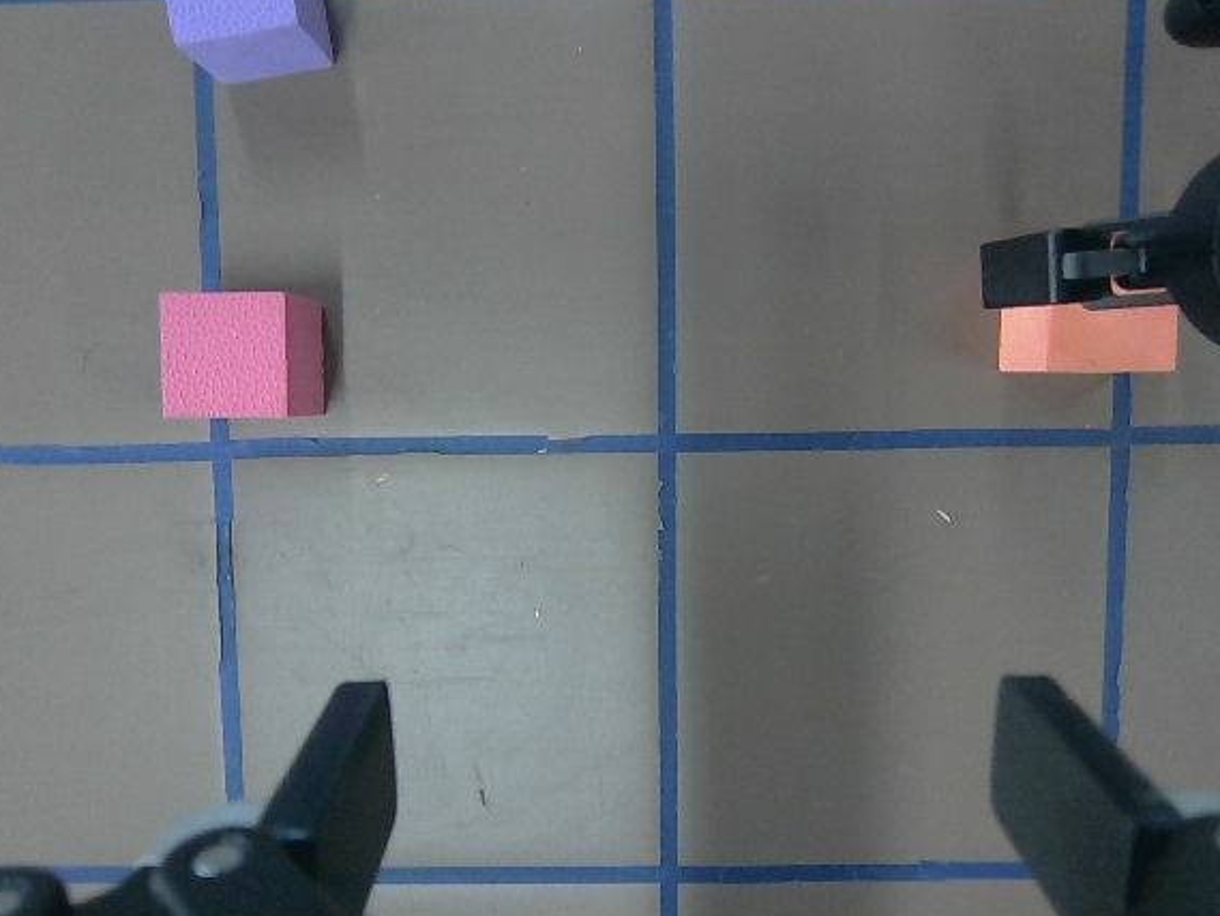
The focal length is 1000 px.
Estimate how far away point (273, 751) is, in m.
0.550
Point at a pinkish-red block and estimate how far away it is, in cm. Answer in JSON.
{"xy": [239, 350], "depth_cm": 47.1}
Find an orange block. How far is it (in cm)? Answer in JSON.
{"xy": [1047, 340], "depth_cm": 46.7}
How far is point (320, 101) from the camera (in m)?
0.518
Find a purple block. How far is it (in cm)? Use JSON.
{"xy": [247, 9], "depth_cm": 45.4}
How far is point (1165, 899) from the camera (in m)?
0.091
